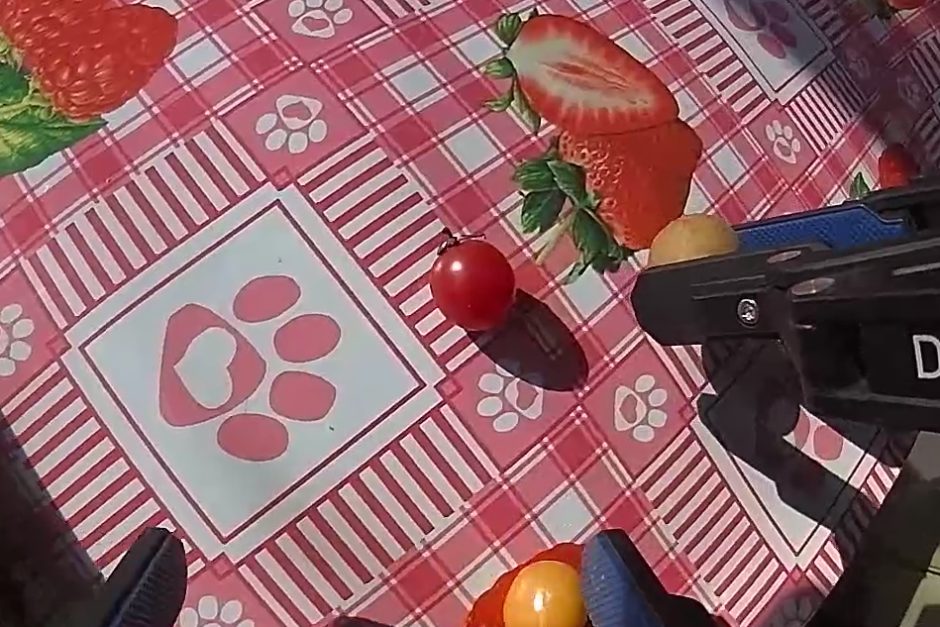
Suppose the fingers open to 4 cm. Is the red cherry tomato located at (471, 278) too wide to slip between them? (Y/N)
N
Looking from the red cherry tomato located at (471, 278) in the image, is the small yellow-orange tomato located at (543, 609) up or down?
down
